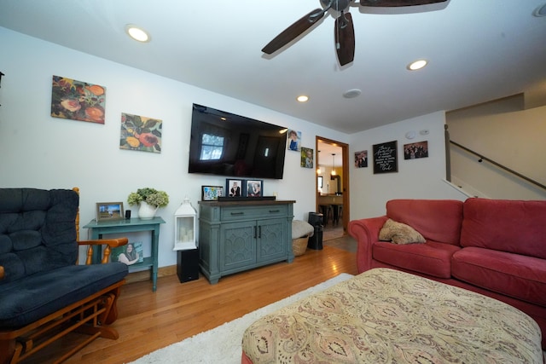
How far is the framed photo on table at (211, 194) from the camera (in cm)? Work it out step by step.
Endpoints: (201, 193), (223, 193)
True size ≈ 30.7 cm
Size in the image = 223 - 201 = 22 px
Focal length ≈ 190 px
Depth = focal length * true size / size in the image = 190 * 30.7 / 22 = 265.1 cm
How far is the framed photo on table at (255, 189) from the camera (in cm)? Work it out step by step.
Endpoints: (245, 188), (262, 188)
True size ≈ 27.0 cm
Size in the image = 262 - 245 = 17 px
Depth = focal length * true size / size in the image = 190 * 27.0 / 17 = 301.8 cm
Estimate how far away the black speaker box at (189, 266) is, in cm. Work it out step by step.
Endpoints: (187, 249), (187, 282)
True size ≈ 36.8 cm
Size in the image = 282 - 249 = 33 px
Depth = focal length * true size / size in the image = 190 * 36.8 / 33 = 211.9 cm
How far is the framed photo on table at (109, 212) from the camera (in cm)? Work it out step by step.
Endpoints: (96, 211), (123, 211)
True size ≈ 28.3 cm
Size in the image = 123 - 96 = 27 px
Depth = focal length * true size / size in the image = 190 * 28.3 / 27 = 199.1 cm
